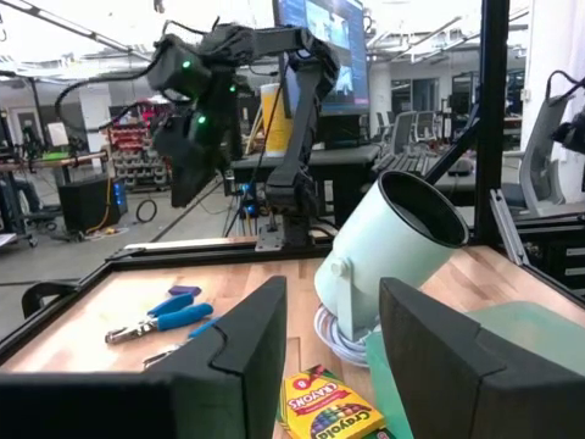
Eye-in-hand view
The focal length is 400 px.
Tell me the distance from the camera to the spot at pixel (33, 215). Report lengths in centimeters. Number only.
369.5

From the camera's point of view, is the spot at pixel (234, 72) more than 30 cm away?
yes

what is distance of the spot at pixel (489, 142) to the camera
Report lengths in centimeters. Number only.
71.2

